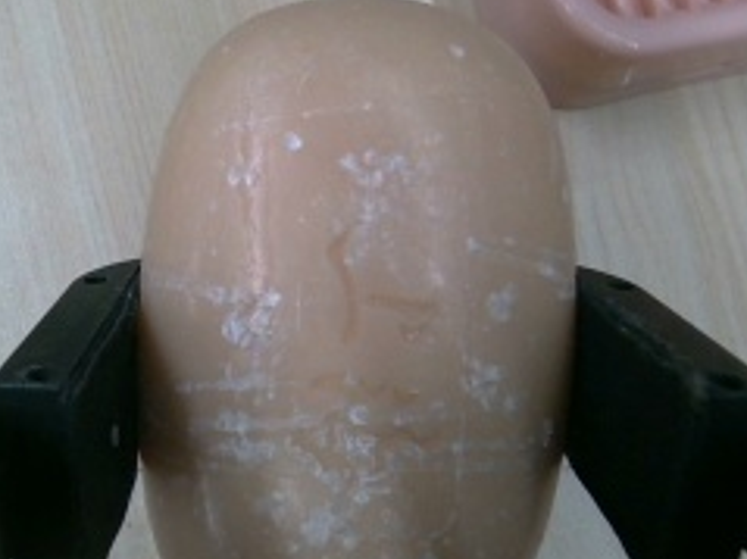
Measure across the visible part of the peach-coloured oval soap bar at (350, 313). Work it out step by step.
Physical span ≈ 5.1 cm
Edge pixels: (142, 313), (573, 313)
Span in pixels = 573 - 142 = 431 px
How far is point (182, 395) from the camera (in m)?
0.075
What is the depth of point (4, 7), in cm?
16.5
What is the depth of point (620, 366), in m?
0.076
